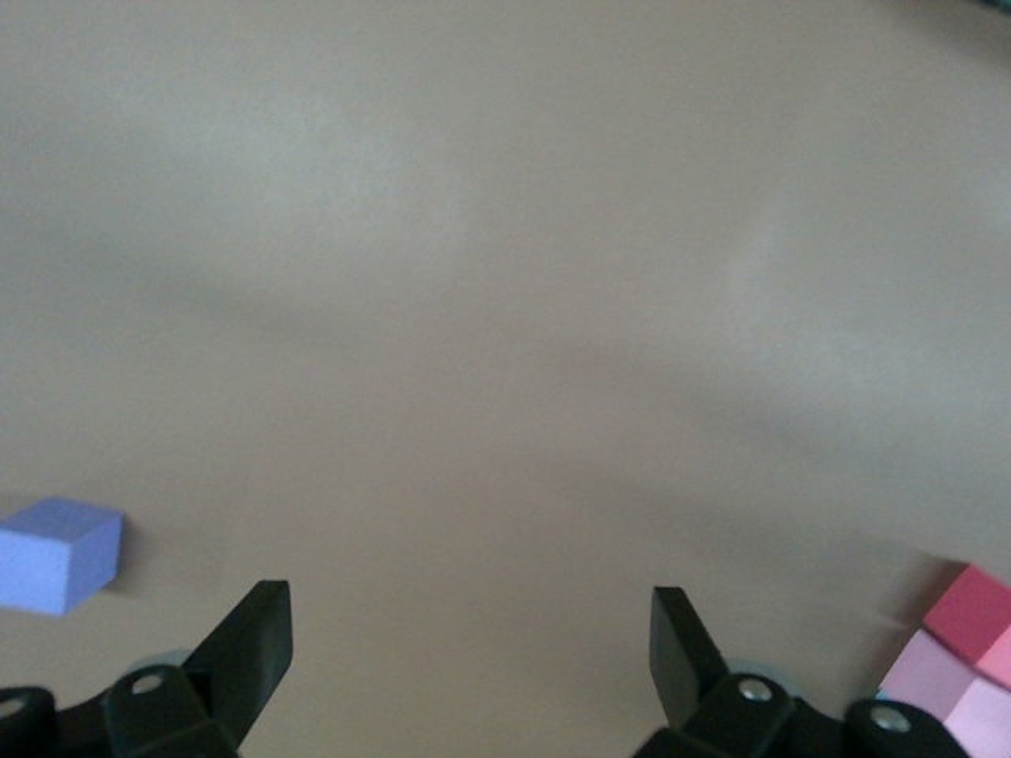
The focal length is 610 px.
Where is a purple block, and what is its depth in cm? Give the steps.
Location: (60, 553)
Edge pixels: (53, 615), (64, 499)
Span in pixels = √((64 - 53)² + (615 - 499)²) = 117 px
Actual span ≈ 9.0 cm
Distance = focal length × actual span / span in pixels = 610 × 9.0 / 117 = 46.9 cm
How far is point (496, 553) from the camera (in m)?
0.492
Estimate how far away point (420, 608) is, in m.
0.502
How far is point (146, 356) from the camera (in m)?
0.467
